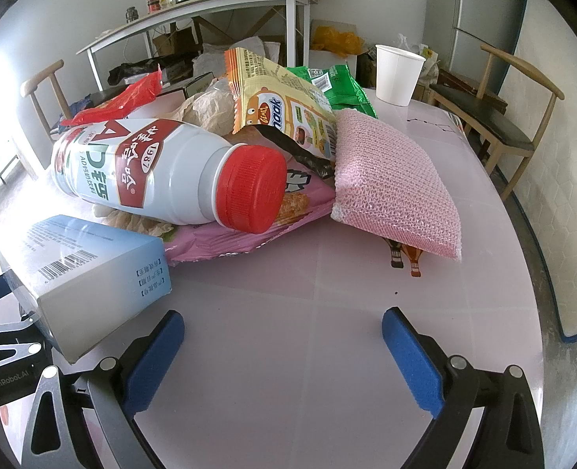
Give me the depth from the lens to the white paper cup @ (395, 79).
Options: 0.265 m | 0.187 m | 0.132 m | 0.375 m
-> 0.265 m
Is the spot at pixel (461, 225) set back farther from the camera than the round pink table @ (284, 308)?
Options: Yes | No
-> Yes
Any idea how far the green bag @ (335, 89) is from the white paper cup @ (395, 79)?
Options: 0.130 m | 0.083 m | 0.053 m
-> 0.130 m
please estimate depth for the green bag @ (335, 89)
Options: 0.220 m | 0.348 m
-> 0.220 m
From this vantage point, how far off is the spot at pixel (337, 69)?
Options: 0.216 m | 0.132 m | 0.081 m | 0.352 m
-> 0.216 m
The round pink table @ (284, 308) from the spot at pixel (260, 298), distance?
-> 0.013 m
